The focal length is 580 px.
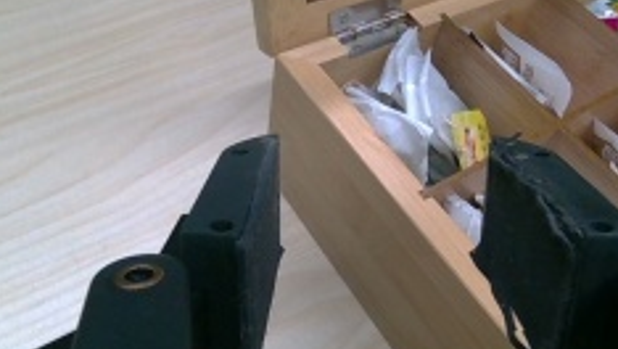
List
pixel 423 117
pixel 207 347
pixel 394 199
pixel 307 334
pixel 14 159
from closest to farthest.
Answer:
pixel 207 347 → pixel 394 199 → pixel 423 117 → pixel 307 334 → pixel 14 159

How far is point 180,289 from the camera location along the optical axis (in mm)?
71

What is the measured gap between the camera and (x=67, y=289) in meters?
0.23

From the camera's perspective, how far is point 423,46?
0.25 metres

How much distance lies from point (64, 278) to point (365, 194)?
5.04 inches

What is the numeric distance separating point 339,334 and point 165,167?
11.2cm

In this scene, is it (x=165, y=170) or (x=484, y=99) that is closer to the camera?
(x=484, y=99)

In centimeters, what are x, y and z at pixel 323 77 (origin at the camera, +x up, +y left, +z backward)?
(3.6, -0.6, -21.5)

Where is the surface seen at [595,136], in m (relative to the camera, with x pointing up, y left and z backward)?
(0.016, -0.121, -0.236)

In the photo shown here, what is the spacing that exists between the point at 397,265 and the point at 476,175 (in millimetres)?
43

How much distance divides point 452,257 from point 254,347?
0.344 feet

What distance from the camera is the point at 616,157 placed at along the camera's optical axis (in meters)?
0.23

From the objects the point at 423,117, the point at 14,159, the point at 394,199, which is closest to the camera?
the point at 394,199

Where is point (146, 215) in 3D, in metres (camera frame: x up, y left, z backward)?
(-0.018, 0.071, -0.258)

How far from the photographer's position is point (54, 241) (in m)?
0.25

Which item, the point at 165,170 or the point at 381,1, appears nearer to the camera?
the point at 381,1

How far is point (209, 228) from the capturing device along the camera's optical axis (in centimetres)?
7.8

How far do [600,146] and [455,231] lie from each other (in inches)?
3.91

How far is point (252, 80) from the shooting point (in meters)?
0.31

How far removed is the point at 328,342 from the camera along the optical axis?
232mm

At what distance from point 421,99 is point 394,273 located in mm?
65

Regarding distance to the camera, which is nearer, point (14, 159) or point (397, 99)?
point (397, 99)

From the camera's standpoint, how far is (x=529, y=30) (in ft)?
0.93
